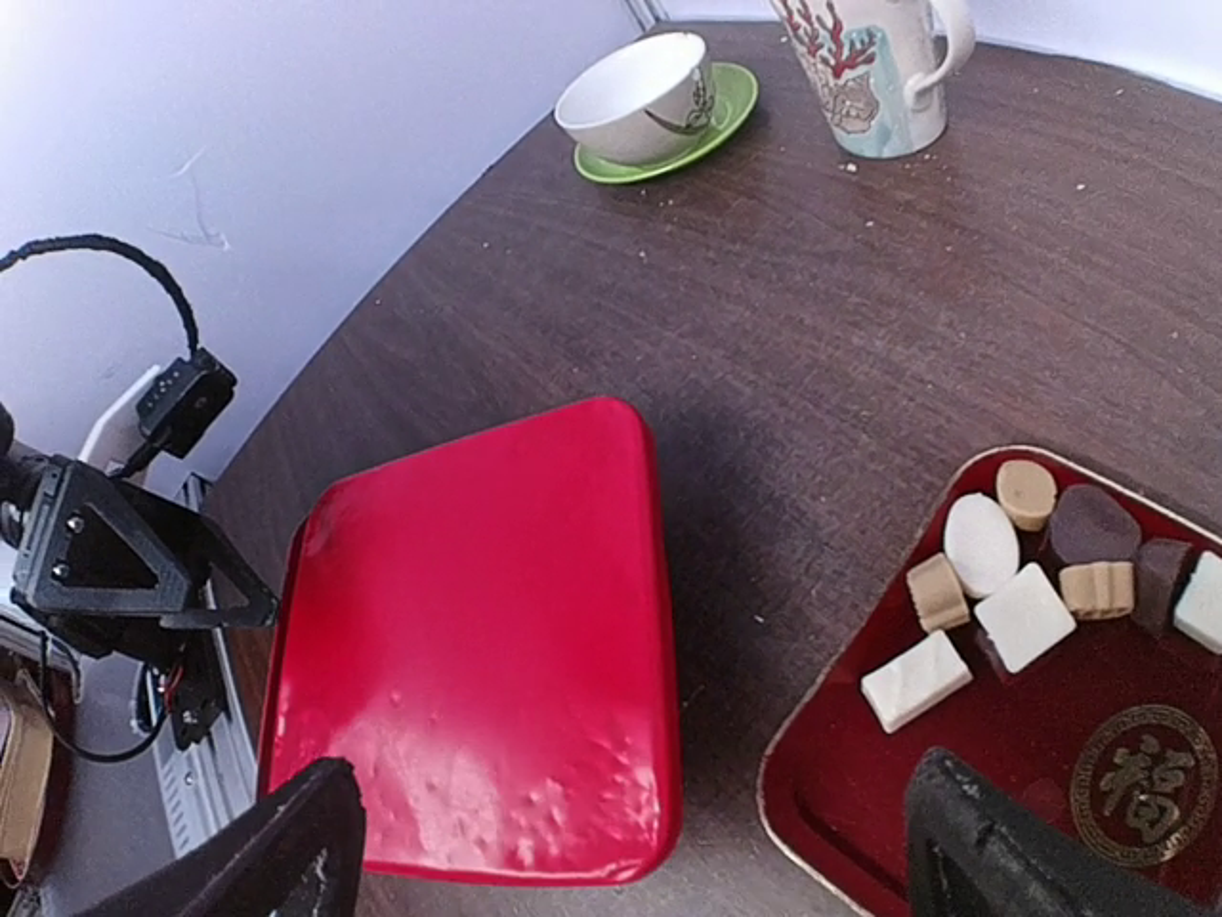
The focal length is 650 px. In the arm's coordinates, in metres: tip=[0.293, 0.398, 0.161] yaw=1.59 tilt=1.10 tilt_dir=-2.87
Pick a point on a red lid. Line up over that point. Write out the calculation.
Red lid: pixel (478, 644)
Where the gripper would land: (819, 822)
Offset right in the picture: about -0.101 m
Offset up in the picture: about 0.067 m
Picture right, in the arm's axes = (cos(yaw), sin(yaw)) = (cos(1.59), sin(1.59)) = (-0.019, 1.000)
Picture up, in the arm's axes = (-sin(yaw), cos(yaw)) = (-1.000, -0.019)
Move = offset right * picture right + offset up * picture up = -0.101 * (-0.019, 1.000) + 0.067 * (-1.000, -0.019) = (-0.065, -0.102) m
New position = tip + move = (0.293, 0.398) + (-0.065, -0.102) = (0.228, 0.296) m
Distance to move = sqrt((-0.065)^2 + (-0.102)^2) = 0.121 m
Lined up already (within 0.02 m)? 0.121 >= 0.02, so no
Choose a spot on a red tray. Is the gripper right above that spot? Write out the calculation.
Red tray: pixel (833, 772)
Where the gripper would land: (819, 822)
Offset right in the picture: about 0.006 m
Offset up in the picture: about 0.017 m
Picture right, in the arm's axes = (cos(yaw), sin(yaw)) = (cos(1.59), sin(1.59)) = (-0.019, 1.000)
Picture up, in the arm's axes = (-sin(yaw), cos(yaw)) = (-1.000, -0.019)
Move = offset right * picture right + offset up * picture up = 0.006 * (-0.019, 1.000) + 0.017 * (-1.000, -0.019) = (-0.017, 0.006) m
New position = tip + move = (0.293, 0.398) + (-0.017, 0.006) = (0.276, 0.404) m
Distance to move = sqrt((-0.017)^2 + 0.006^2) = 0.018 m
Lined up (within 0.02 m)? 0.018 < 0.02, so yes
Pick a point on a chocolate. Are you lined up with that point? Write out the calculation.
Chocolate: pixel (1165, 562)
Where the gripper would land: (819, 822)
Offset right in the picture: about 0.136 m
Offset up in the picture: about 0.051 m
Picture right, in the arm's axes = (cos(yaw), sin(yaw)) = (cos(1.59), sin(1.59)) = (-0.019, 1.000)
Picture up, in the arm's axes = (-sin(yaw), cos(yaw)) = (-1.000, -0.019)
Move = offset right * picture right + offset up * picture up = 0.136 * (-0.019, 1.000) + 0.051 * (-1.000, -0.019) = (-0.054, 0.135) m
New position = tip + move = (0.293, 0.398) + (-0.054, 0.135) = (0.239, 0.533) m
Distance to move = sqrt((-0.054)^2 + 0.135^2) = 0.145 m
Lined up (within 0.02 m)? 0.145 >= 0.02, so no
